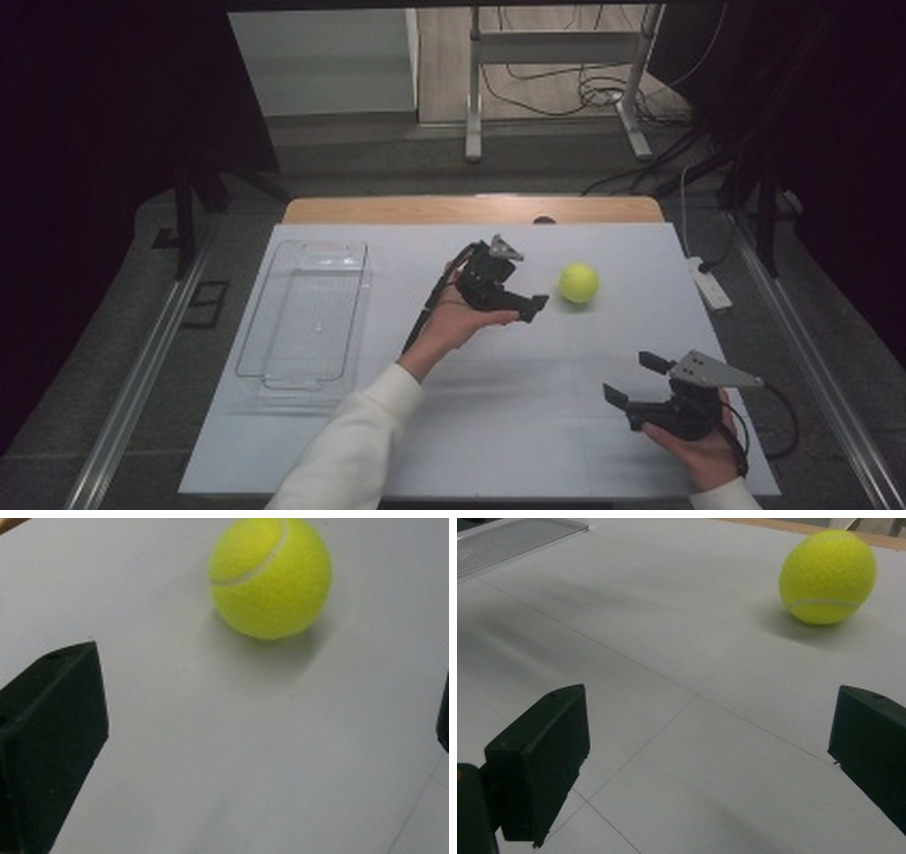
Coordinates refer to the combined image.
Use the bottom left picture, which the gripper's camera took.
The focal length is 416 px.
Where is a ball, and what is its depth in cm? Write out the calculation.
Location: (272, 576)
Opposite edges: (209, 576), (331, 576)
Apparent size = 331 − 209 = 122 px
Physical size ≈ 6.3 cm
Distance = focal length × physical size / apparent size = 416 × 6.3 / 122 = 21.5 cm
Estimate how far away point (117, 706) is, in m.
0.215
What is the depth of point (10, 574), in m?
0.253
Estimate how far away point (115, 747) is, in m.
0.204
